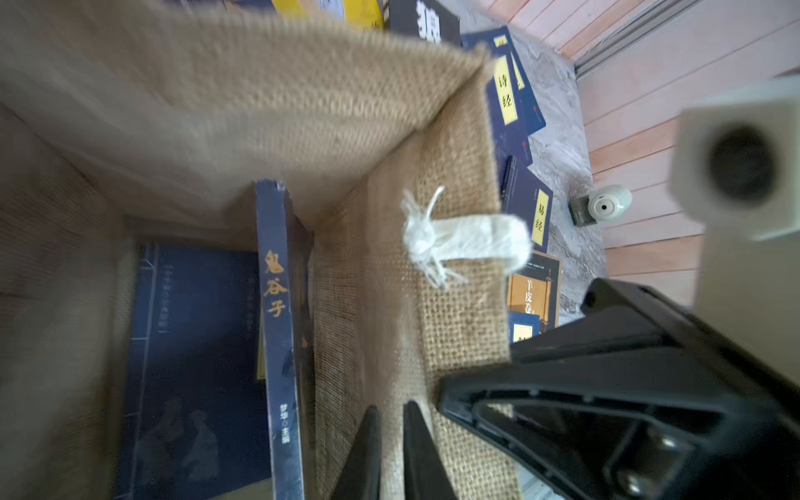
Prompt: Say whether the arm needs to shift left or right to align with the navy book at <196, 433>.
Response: The navy book at <196, 433>? left.

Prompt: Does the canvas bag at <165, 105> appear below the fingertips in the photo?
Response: No.

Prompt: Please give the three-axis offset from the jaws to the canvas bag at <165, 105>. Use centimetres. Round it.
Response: Travel 6 cm to the left, 9 cm up and 2 cm forward.

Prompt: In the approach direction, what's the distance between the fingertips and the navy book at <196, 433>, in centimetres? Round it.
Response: Around 8 cm to go.

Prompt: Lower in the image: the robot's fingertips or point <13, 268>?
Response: In the image, the robot's fingertips appear lower than point <13, 268>.

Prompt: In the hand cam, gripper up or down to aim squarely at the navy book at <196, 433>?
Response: Head down to aim at the navy book at <196, 433>.

